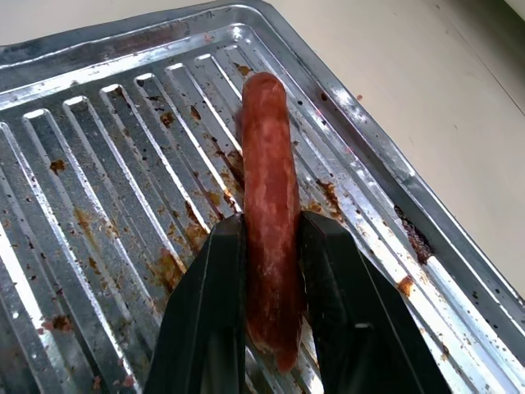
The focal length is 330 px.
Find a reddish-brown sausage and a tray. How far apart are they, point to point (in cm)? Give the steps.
Reddish-brown sausage: pixel (268, 189), depth ~ 9.5 cm
Tray: pixel (99, 206), depth ~ 10.9 cm
Gap in the image plane ~ 5.7 cm
Depth gap = 10.9 - 9.5 = 1.4 cm
Straight-line distance = sqrt(gap in the image plane**2 + depth gap**2) = sqrt(5.7**2 + 1.4**2) = 5.9 cm
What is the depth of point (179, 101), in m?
0.133
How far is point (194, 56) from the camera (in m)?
0.145
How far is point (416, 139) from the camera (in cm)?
15.2
